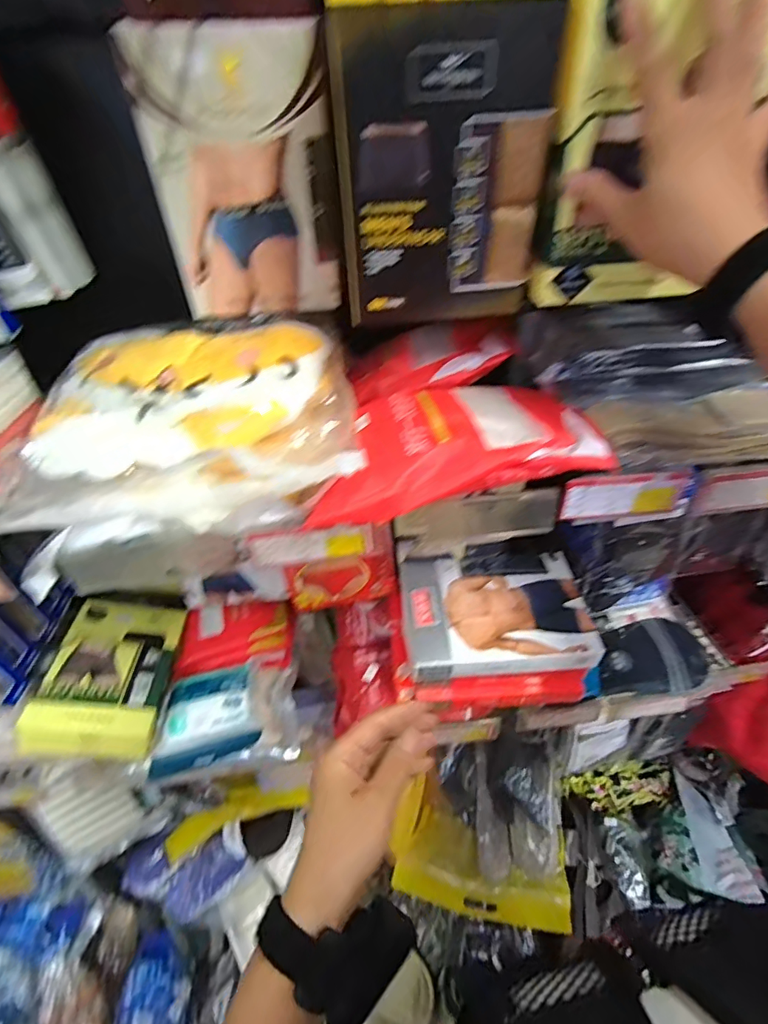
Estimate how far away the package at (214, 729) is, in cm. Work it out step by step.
Edges: (157, 727), (299, 727)
True size ≈ 17.2 cm
Size in pixels = 299 − 157 = 142 px
Focal length ≈ 490 px
Distance = focal length × true size / size in pixels = 490 × 17.2 / 142 = 59.4 cm
